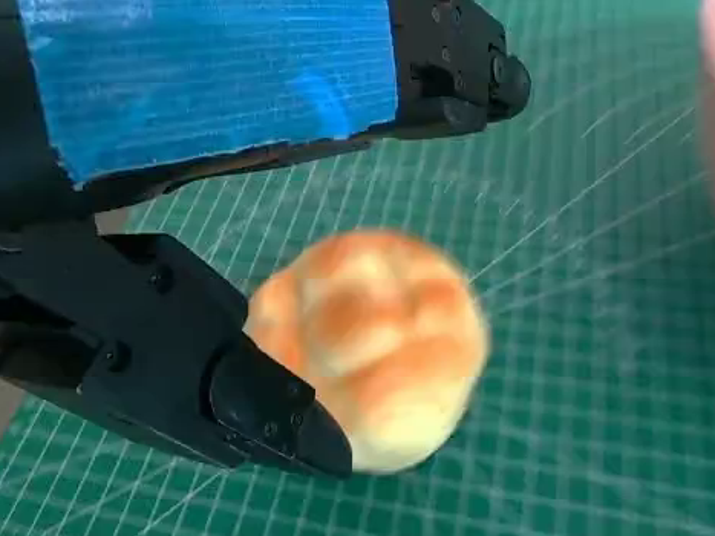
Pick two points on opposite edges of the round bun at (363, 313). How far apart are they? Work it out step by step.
True size ≈ 7.1 cm
Opposite edges: (310, 245), (454, 430)
Size in pixels = sqrt((454 - 310)^2 + (430 - 245)^2) = 234 px
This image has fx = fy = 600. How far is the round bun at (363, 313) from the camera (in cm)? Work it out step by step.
Depth = focal length * true size / size in pixels = 600 * 7.1 / 234 = 18.2 cm
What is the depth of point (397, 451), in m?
0.164
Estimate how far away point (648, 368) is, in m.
0.201
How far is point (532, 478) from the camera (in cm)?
18.4
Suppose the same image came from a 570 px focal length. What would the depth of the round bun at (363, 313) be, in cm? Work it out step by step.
Depth = focal length * true size / size in pixels = 570 * 7.1 / 234 = 17.3 cm
